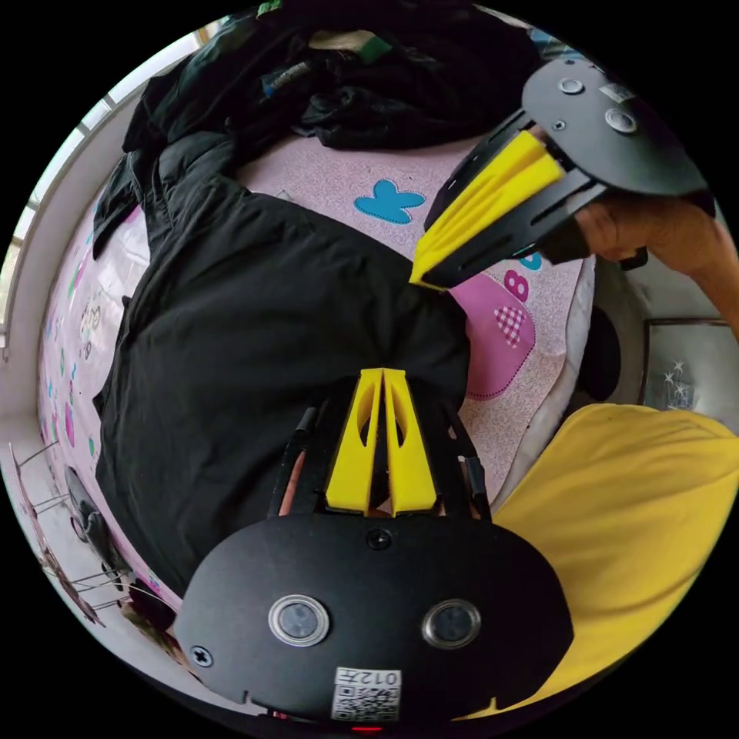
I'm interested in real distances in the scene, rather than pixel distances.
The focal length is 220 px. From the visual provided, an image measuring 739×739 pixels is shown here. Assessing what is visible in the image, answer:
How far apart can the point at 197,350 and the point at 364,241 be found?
21.6 cm

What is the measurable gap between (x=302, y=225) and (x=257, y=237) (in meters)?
0.054

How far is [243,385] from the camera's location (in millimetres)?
186

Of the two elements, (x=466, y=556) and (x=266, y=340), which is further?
(x=266, y=340)

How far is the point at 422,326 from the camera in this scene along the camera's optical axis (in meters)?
0.191

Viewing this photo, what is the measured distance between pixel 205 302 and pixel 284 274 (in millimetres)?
103

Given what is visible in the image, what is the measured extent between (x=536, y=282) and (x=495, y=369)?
0.149 m

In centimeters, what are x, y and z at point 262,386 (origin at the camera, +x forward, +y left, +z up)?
(18.7, 10.5, -1.0)

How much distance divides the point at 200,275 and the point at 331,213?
6.98 inches

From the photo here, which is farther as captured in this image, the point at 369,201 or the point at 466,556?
the point at 369,201

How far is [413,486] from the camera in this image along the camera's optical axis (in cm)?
6.6

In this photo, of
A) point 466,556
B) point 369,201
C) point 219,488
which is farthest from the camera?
point 369,201

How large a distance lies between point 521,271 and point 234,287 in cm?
35.4

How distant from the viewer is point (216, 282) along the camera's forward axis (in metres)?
0.192

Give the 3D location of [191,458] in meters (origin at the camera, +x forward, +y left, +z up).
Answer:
(0.186, 0.214, -0.097)

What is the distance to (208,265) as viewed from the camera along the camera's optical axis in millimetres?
189

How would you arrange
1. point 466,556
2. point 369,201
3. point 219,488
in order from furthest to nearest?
1. point 369,201
2. point 219,488
3. point 466,556

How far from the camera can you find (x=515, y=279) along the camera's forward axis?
0.748 ft

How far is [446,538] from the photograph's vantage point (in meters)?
0.046

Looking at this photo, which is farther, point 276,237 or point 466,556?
point 276,237

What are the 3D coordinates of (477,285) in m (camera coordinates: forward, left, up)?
(0.218, -0.119, 0.103)

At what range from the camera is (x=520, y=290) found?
0.745ft

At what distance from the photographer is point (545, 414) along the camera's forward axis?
0.726 ft
